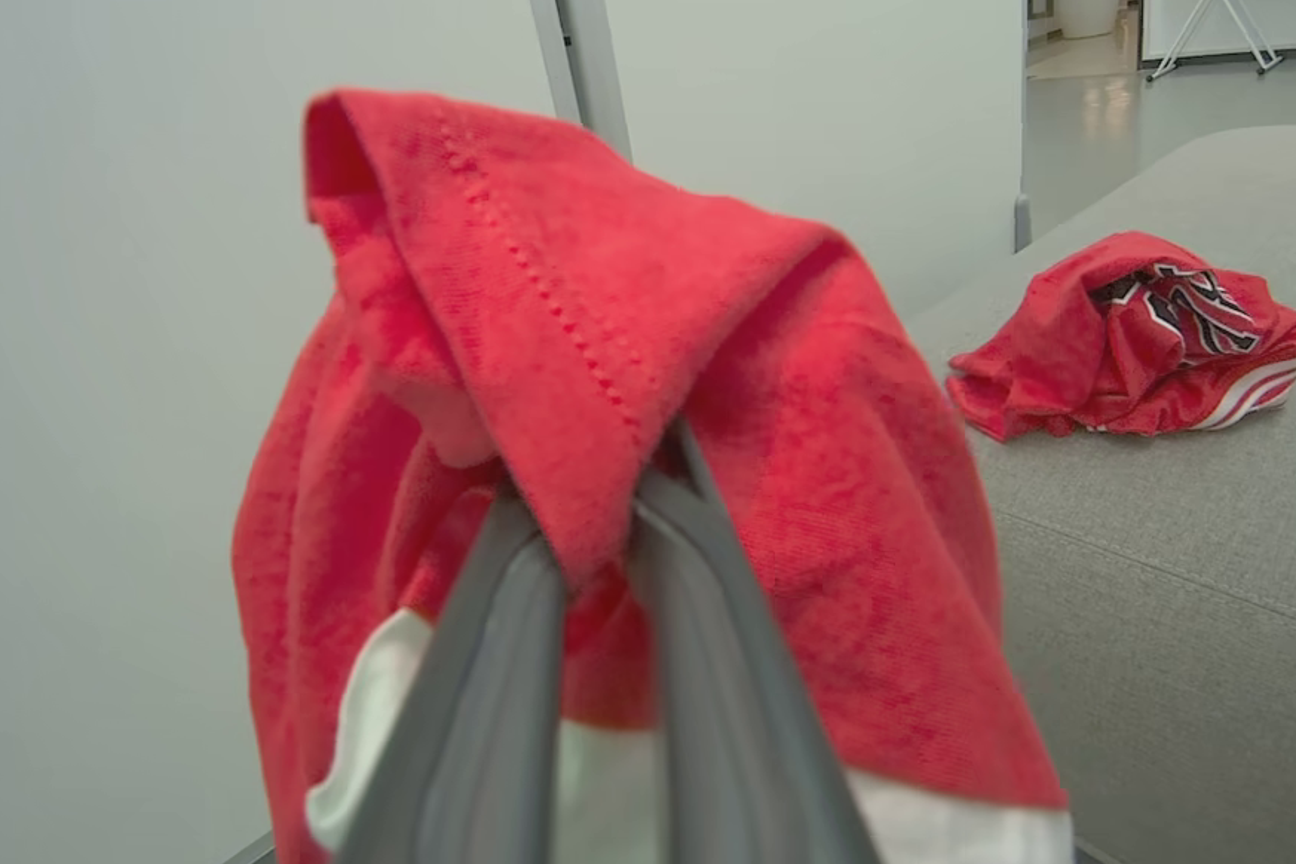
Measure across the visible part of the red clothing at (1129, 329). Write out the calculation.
Real span ≈ 11.9 cm
Endpoints: (1126, 234), (1134, 432)
Span in pixels = √((1134 - 1126)² + (432 - 234)²) = 198 px
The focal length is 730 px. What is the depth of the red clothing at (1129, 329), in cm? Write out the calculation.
Depth = focal length · real span / span in pixels = 730 · 11.9 / 198 = 43.9 cm
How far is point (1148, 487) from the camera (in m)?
0.41
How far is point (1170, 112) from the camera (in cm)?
241.5
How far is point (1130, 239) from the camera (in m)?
0.43
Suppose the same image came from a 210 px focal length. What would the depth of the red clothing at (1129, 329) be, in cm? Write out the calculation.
Depth = focal length · real span / span in pixels = 210 · 11.9 / 198 = 12.6 cm
